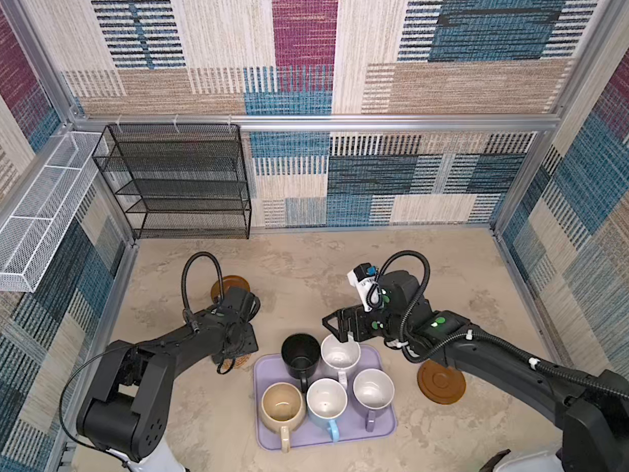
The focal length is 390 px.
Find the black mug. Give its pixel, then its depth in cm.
(300, 352), 89.3 cm
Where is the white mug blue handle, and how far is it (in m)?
(327, 399), 0.870 m
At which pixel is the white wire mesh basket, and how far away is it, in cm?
(16, 258), 71.4 cm
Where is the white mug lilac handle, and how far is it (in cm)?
(373, 389), 88.1 cm
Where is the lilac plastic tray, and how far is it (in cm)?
(326, 397), 87.1 cm
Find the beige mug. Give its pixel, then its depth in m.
(282, 404), 0.869 m
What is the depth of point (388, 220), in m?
1.255
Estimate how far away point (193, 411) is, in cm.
87.6
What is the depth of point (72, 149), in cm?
93.0
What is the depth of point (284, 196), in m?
1.177
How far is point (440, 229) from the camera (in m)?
1.245
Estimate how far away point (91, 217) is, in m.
1.056
